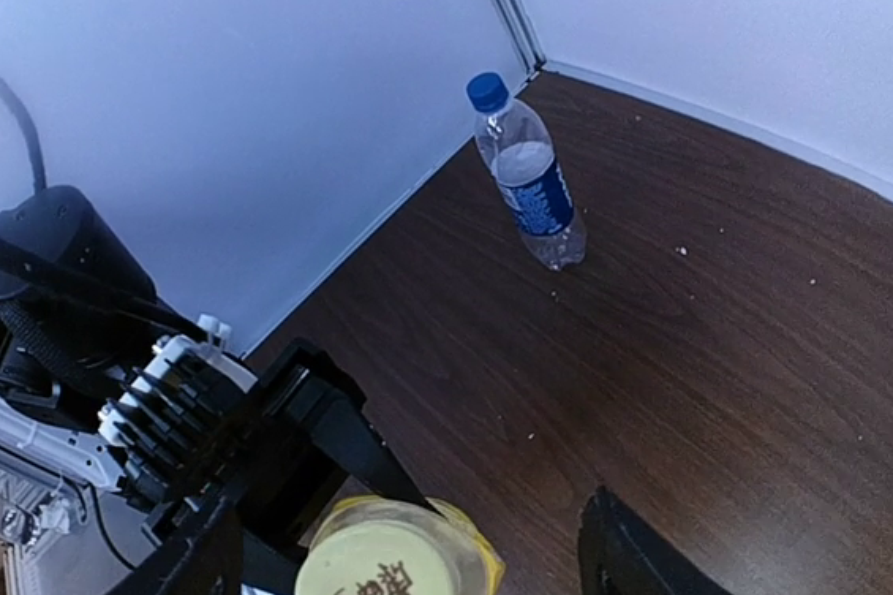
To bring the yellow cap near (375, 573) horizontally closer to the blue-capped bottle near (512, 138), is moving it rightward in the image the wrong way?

No

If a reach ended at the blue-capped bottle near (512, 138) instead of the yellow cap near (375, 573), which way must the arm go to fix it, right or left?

Left

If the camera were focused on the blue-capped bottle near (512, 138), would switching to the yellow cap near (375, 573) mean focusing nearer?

Yes

